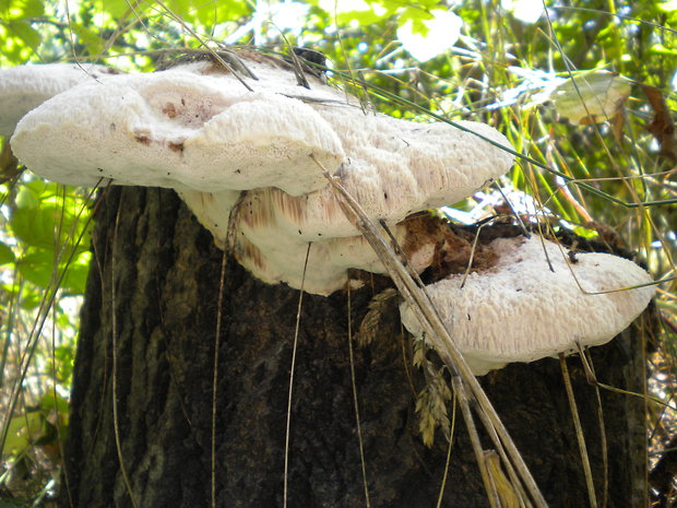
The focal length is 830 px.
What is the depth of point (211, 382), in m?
0.538
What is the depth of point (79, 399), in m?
0.620
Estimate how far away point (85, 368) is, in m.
0.620
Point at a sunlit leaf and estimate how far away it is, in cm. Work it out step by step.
Position in the image: (591, 96)
Opposite edges: (555, 105), (630, 87)
Apparent span = √((630 - 555)² + (105 - 87)²) = 77 px
Real span ≈ 5.7 cm
Distance from the camera = focal length · real span / apparent span = 830 · 5.7 / 77 = 61.4 cm
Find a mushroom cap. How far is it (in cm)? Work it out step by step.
Position in the image: (176, 136)
Opposite edges: (19, 129), (340, 142)
Apparent span = √((340 - 19)² + (142 - 129)²) = 321 px
Real span ≈ 15.5 cm
Distance from the camera = focal length · real span / apparent span = 830 · 15.5 / 321 = 40.1 cm
